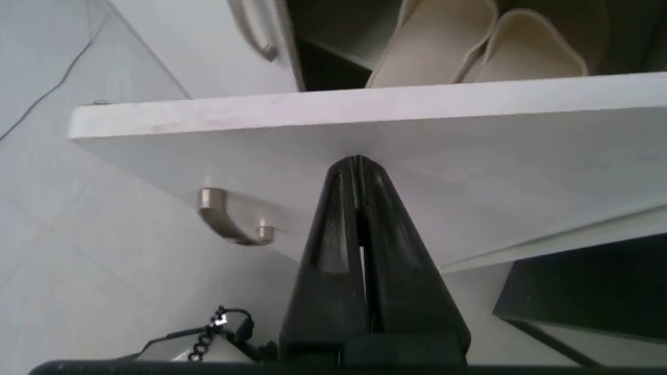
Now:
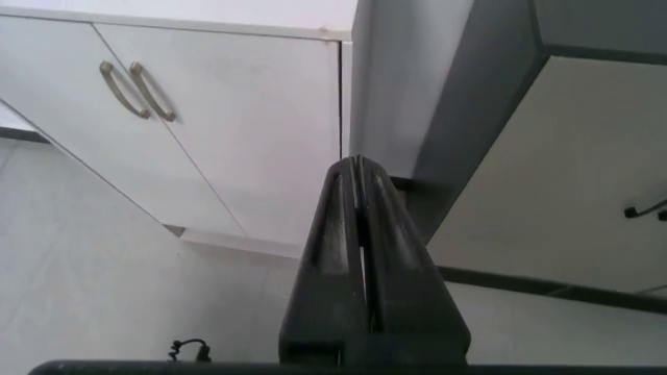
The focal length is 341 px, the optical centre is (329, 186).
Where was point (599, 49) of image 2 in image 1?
out of view
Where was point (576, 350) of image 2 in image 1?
out of view
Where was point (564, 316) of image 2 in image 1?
out of view
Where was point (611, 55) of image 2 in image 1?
out of view
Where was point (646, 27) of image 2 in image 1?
out of view
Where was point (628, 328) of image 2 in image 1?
out of view
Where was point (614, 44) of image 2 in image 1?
out of view
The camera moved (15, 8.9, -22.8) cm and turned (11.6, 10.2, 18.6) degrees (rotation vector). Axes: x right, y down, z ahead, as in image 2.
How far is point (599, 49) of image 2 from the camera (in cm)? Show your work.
In image 1: out of view, so can't triangulate
Depth by eye ≈ 32.7 cm
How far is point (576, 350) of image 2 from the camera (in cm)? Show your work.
In image 1: out of view, so can't triangulate
Depth by eye ≈ 94.3 cm
